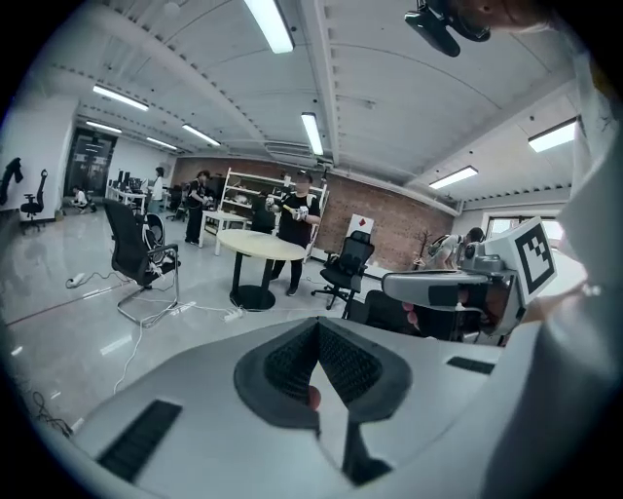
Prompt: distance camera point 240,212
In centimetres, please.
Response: ~422.0cm.

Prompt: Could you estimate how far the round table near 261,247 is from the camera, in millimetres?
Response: ~1356mm.

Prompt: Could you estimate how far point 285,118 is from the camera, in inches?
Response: ~89.6in.

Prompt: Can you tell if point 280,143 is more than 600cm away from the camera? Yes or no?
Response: No.

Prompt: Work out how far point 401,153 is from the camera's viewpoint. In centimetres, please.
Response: ~238.0cm.

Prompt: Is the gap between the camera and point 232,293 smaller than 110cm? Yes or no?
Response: No.

